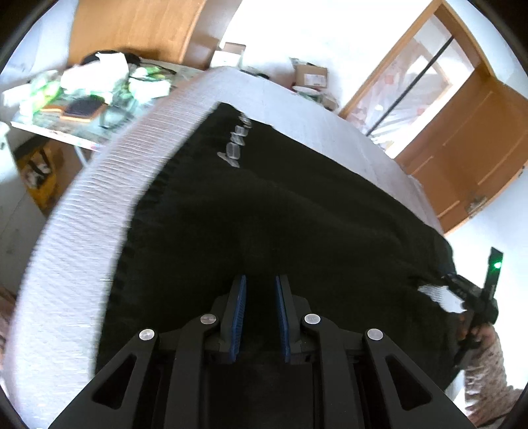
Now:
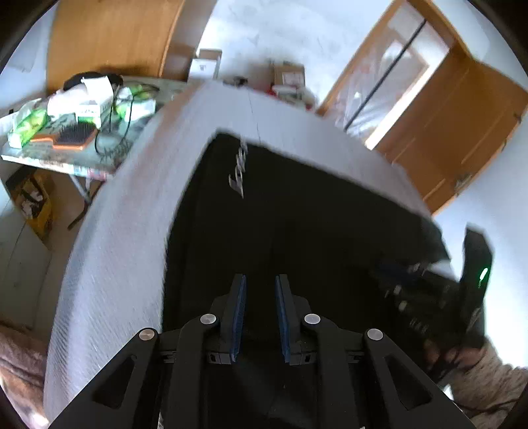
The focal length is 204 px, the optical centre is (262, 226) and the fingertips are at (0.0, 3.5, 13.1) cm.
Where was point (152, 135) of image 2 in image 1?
[153, 108]
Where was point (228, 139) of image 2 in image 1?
[228, 109]
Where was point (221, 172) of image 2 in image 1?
[215, 142]
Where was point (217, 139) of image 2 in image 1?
[216, 108]
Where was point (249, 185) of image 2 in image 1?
[247, 160]
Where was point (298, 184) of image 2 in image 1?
[304, 169]
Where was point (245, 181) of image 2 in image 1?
[243, 155]
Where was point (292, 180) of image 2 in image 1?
[297, 164]
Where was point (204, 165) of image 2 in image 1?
[196, 133]
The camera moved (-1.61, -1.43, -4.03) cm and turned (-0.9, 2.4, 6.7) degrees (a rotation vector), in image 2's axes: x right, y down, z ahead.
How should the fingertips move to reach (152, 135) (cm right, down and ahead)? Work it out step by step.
Match in image 1: (153, 108)
Lens distortion: too large to triangulate
Depth by eye ≈ 22.4 cm
Right of the camera ≈ -14.8 cm
Down from the camera ≈ -12.2 cm
Offset = (right, down, depth) − fingertips = (-14.8, -12.2, 22.4) − (0.0, 3.5, 13.1) = (-14.8, -15.7, 9.3) cm
Between the fingers? no
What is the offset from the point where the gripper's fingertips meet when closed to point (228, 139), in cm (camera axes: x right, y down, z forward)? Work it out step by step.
Match in image 1: (228, 109)
Lens distortion: too large to triangulate
Depth by eye ≈ 21.8 cm
Right of the camera ≈ -3.9 cm
Down from the camera ≈ -10.1 cm
Offset = (right, down, depth) − fingertips = (-3.9, -10.1, 21.8) − (0.0, 3.5, 13.1) = (-3.9, -13.6, 8.7) cm
Between the fingers? no
